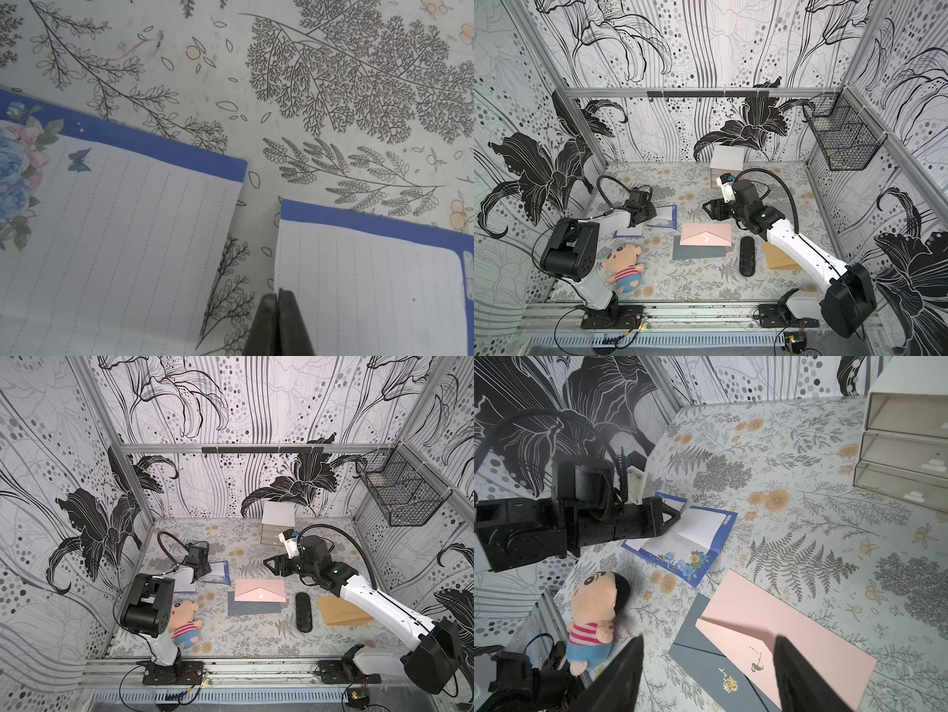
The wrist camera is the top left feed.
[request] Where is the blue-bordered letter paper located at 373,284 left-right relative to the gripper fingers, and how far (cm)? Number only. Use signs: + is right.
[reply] +5.2
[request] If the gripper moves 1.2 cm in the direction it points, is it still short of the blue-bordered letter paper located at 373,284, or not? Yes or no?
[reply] yes
